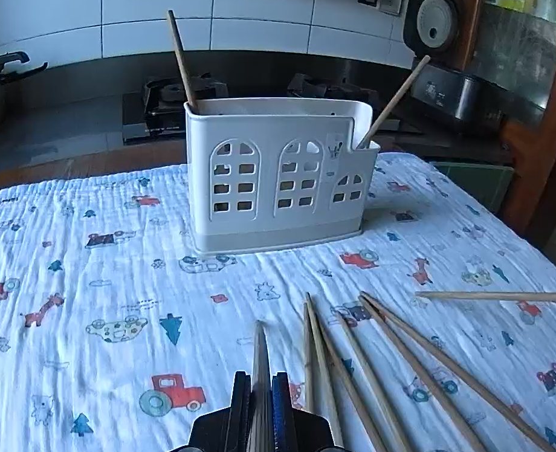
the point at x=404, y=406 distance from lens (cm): 23.8
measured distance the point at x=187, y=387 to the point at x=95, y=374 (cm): 7.2
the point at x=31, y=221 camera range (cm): 39.8
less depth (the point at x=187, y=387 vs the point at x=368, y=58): point at x=187, y=387
